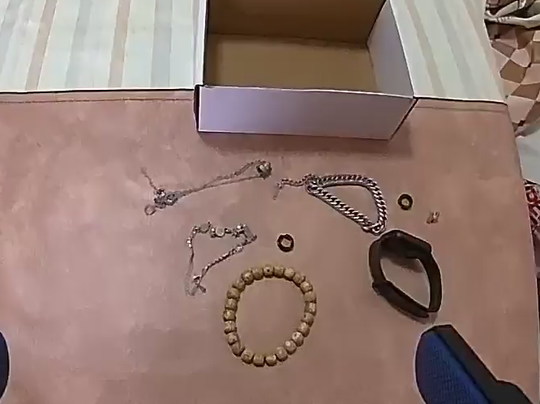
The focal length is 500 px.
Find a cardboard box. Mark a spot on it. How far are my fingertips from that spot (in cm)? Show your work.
Where the fingertips would meet: at (207, 312), depth: about 13.1 cm
Cardboard box: at (288, 59), depth: about 47.4 cm
Forward = object depth - fingertip depth = 47.4 - 13.1 = 34.3 cm
Right of the fingertips: about 7.8 cm
Down from the fingertips: about -15.6 cm
Distance = sqrt(forward^2 + right^2 + down^2) = sqrt(34.3^2 + 7.8^2 + (-15.6)^2) = 38.5 cm
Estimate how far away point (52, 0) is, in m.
0.506
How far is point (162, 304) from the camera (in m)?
0.375
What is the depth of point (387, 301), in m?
0.379
